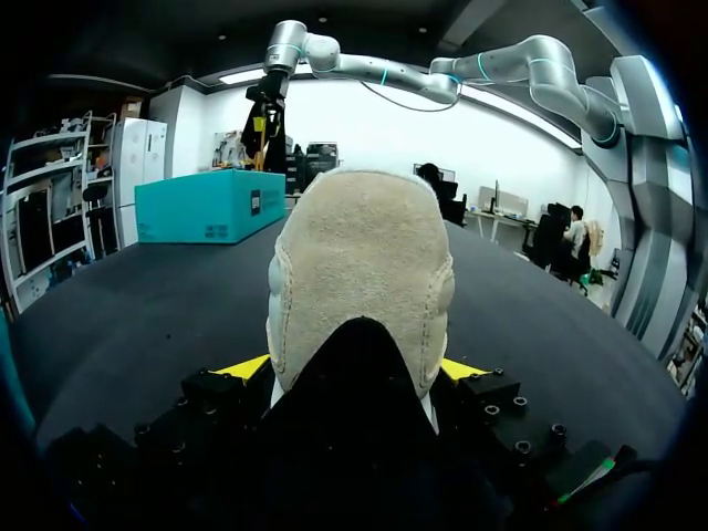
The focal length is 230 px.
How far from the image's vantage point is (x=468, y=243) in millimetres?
558

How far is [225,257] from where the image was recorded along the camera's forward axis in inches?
13.00

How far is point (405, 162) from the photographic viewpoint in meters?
2.852

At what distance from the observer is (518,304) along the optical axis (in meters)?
0.243

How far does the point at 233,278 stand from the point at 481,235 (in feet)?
10.730

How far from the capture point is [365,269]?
69mm

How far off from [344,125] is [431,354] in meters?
3.268

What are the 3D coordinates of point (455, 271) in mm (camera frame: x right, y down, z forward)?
(161, 0, 341)

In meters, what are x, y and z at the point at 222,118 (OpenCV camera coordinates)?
(-1.960, -2.314, 2.587)

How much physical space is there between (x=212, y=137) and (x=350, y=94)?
2133 millimetres

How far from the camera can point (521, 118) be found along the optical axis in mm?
2329

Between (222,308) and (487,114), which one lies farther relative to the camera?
(487,114)

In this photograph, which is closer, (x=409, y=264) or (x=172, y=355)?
(x=409, y=264)

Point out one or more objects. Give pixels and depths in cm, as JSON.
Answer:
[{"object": "beige suede shoe", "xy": [361, 277], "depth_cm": 6.9}, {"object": "open teal cardboard box", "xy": [210, 206], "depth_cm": 36.5}]

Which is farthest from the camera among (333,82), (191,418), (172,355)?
(333,82)

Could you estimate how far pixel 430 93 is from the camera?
0.540 meters

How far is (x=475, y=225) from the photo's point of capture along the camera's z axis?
289.8cm

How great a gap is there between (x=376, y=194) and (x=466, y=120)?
12.192 ft
